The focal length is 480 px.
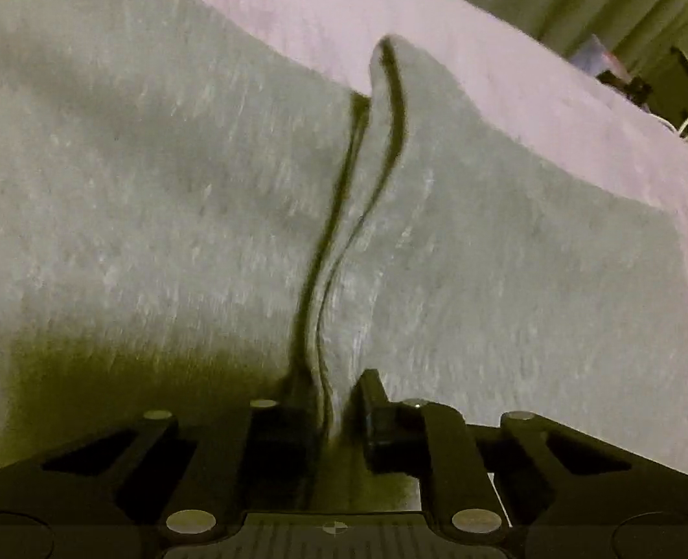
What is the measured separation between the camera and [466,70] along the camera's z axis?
1.134 ft

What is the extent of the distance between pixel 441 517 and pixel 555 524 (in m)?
0.017

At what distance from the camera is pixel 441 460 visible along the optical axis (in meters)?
0.081

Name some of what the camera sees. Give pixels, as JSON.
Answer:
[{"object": "gray pants", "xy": [105, 173]}]

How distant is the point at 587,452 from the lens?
81mm

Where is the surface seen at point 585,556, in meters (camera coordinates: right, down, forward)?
(0.032, 0.037, 0.052)

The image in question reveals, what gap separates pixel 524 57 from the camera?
43.2cm

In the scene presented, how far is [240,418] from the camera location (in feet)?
0.317

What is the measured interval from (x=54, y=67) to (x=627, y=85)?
1.186 metres

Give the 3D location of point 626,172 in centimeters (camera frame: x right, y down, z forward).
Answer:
(27.3, -10.2, 40.9)

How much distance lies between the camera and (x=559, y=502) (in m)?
0.064

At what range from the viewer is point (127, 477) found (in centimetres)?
7.0

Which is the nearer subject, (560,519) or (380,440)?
(560,519)

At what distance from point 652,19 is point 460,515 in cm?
154.2

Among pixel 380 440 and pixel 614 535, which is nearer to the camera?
pixel 614 535

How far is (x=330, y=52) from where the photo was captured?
269mm

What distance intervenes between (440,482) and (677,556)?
0.040 meters
